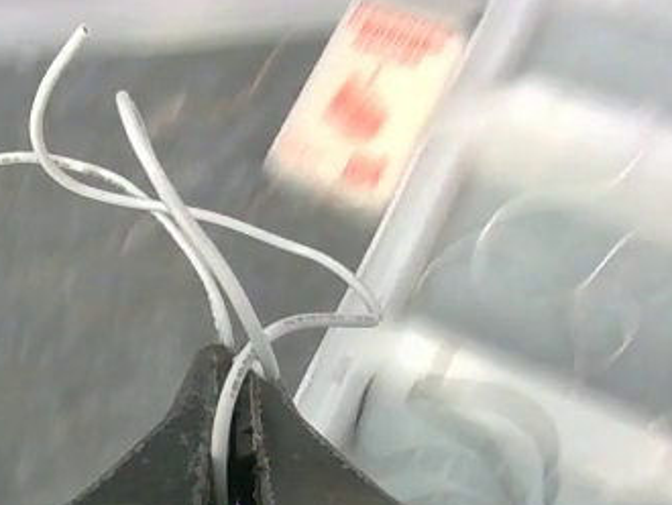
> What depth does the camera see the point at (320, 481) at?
8.7 centimetres
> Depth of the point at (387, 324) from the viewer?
33.8 centimetres
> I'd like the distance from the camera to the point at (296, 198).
43.5 centimetres
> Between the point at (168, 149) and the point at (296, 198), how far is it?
8.3 centimetres
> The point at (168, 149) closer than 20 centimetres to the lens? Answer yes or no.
no
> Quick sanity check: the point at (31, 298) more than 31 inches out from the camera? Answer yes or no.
no
